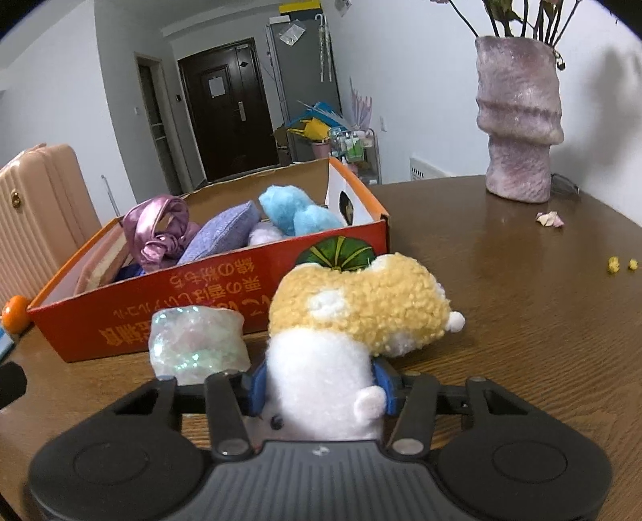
- the plush at (352,320) z distance from camera (mm): 128
- depth of the sequin pouch at (199,345) (mm): 143
- more distant: point (484,227) or point (395,325): point (484,227)
- larger camera distance the vase at (519,120) or point (273,56): point (273,56)
- lens-to-point (191,479) distance (mm): 43
- farther item, point (369,469) vs point (314,358): point (314,358)
- distance from camera to point (368,316) (mm): 130
